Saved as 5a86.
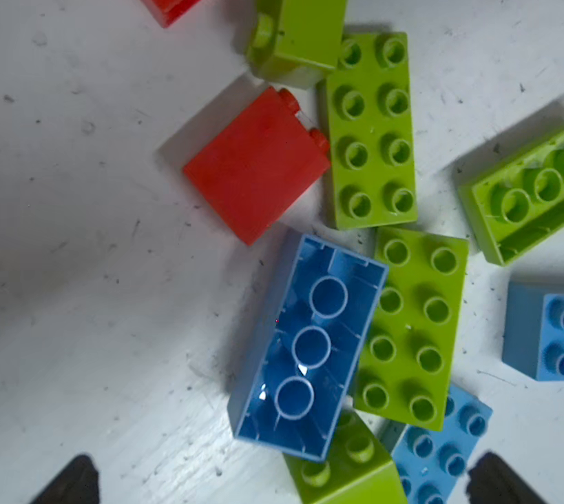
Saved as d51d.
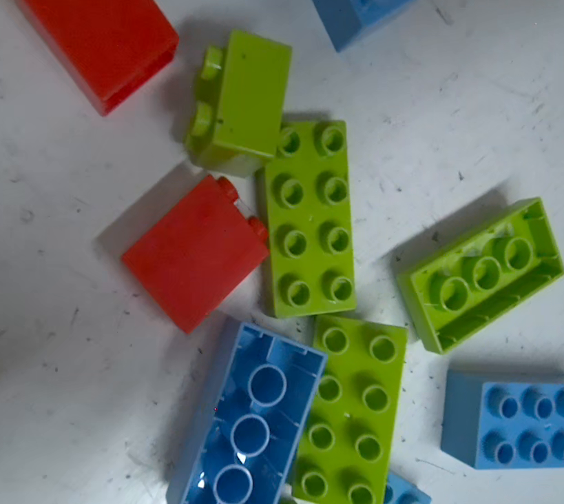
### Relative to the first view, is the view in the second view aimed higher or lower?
higher

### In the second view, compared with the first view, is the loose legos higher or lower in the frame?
lower

